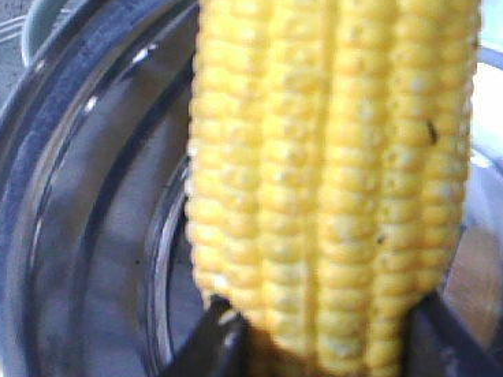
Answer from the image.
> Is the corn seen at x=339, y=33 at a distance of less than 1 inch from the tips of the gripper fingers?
no
